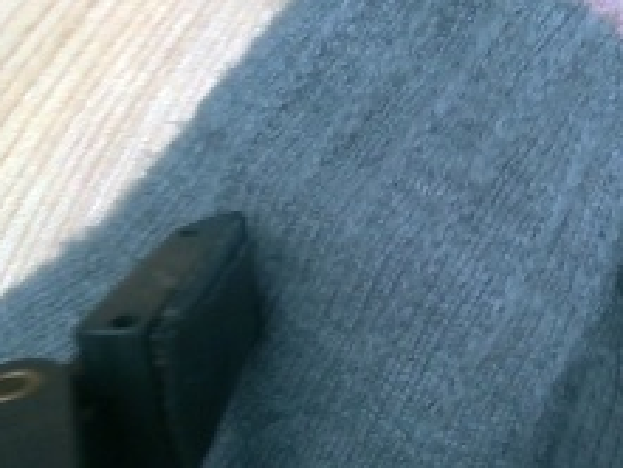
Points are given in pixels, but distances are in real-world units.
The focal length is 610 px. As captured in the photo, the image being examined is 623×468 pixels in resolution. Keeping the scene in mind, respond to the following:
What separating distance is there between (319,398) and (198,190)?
0.041 meters

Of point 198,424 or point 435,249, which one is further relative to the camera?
point 435,249

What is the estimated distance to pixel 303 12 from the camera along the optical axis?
0.396 ft

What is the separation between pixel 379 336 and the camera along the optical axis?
0.310 feet

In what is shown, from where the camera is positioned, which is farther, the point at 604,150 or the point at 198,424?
the point at 604,150

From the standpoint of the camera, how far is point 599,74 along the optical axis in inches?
4.14

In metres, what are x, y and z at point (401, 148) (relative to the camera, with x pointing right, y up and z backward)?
(0.016, 0.015, -0.103)

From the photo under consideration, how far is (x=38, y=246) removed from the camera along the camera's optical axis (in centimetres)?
12.2

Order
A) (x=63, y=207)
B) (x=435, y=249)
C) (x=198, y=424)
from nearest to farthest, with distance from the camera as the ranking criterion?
(x=198, y=424) → (x=435, y=249) → (x=63, y=207)

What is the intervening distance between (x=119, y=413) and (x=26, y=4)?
104mm

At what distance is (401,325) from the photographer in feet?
0.310

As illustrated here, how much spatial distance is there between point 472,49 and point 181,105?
5.8 centimetres

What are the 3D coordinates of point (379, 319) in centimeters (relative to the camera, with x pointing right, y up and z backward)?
(1.1, -1.4, -9.5)

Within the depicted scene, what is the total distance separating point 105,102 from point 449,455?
94mm

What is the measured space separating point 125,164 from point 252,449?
62mm

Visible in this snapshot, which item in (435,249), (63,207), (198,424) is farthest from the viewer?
(63,207)

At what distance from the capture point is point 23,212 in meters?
0.125

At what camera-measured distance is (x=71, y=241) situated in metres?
0.120

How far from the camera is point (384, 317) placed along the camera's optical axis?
0.095 m

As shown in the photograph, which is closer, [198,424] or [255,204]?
[198,424]

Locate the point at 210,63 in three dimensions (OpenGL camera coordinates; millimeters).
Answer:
(-20, 34, -130)

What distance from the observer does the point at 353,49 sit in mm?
111

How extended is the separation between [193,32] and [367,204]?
59 mm
